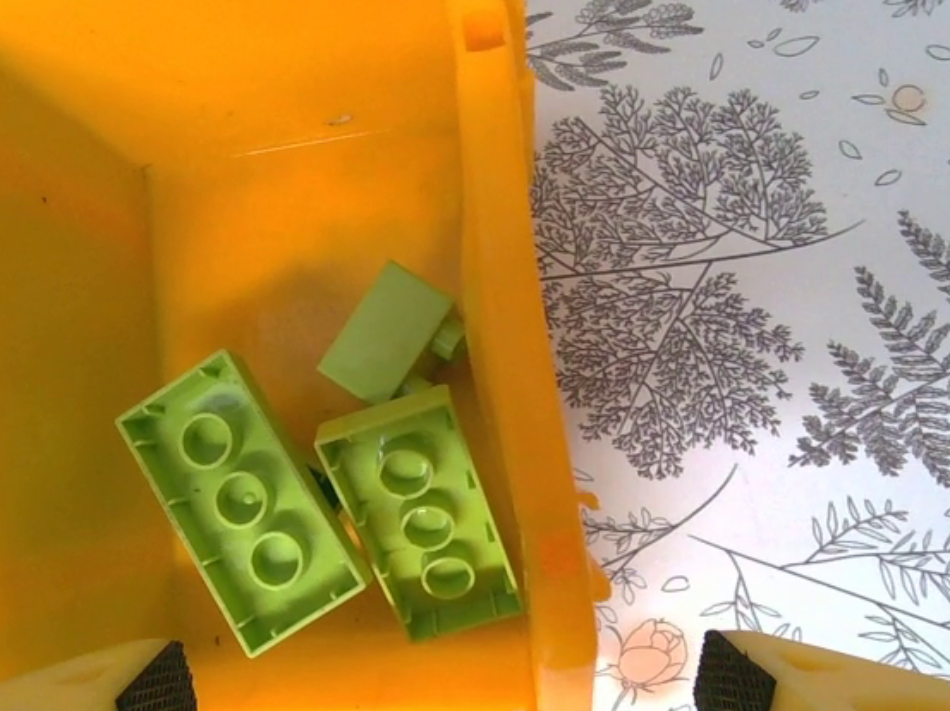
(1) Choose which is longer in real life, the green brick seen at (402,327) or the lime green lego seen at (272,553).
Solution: The lime green lego
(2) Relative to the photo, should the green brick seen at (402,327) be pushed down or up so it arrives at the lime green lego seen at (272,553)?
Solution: Down
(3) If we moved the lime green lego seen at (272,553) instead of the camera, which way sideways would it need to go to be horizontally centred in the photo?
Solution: Right
